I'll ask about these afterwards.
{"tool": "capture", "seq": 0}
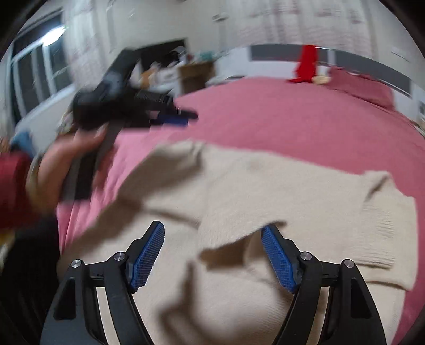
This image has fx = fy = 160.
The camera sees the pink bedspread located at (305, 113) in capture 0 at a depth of 13.2 in.
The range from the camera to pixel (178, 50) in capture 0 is 61.8 in.
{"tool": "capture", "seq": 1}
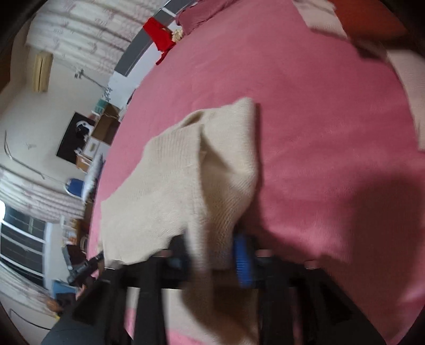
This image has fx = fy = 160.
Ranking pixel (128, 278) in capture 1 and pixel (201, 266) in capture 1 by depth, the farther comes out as pixel (201, 266) in capture 1.
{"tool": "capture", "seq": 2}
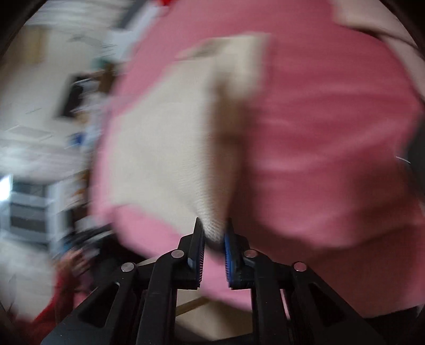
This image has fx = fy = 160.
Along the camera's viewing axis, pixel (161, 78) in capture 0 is 63.3 in out.
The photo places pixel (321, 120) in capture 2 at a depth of 4.0 in.
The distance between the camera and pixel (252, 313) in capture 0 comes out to 3.2 in.
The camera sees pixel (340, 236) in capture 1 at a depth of 2.7 in.
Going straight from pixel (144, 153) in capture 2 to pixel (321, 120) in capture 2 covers 9.3 in.
